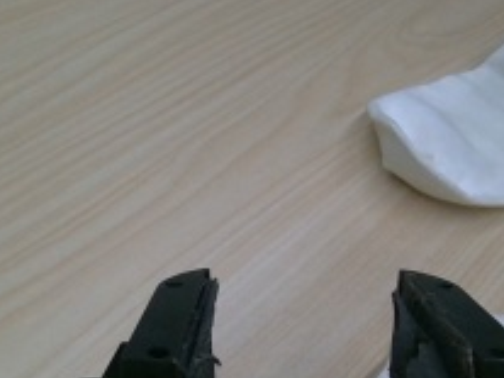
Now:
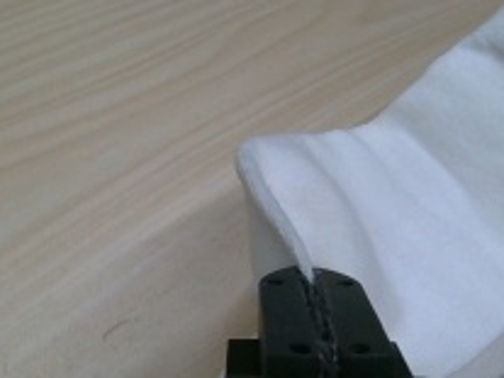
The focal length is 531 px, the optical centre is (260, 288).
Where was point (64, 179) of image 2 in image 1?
[10, 355]
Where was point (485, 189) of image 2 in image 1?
hidden
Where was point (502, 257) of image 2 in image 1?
out of view
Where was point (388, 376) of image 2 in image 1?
on the gripper
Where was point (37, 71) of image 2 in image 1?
out of view
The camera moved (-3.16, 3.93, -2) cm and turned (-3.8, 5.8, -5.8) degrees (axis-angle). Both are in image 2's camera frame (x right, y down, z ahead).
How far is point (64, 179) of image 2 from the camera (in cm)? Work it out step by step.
In image 1: (10, 355)
Lens distortion: small
Without the rotation = (10, 355) rotated by (3.8, -5.8, 5.8) degrees = (-62, 293)
Parallax in x = -62 - 64 = -126 px
Pixels from centre = -62 - 260 = -322 px
Depth = (focal length * move right - pixels from centre * move ahead) / parallax = (531 * (-3.16) - (-322) * (-2)) / (-126) = (-1677.96 - 644) / (-126) = -2321.96 / (-126) = 18.4 cm
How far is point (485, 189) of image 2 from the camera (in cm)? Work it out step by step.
In image 1: hidden, so can't triangulate
Depth by eye ~ 16.5 cm
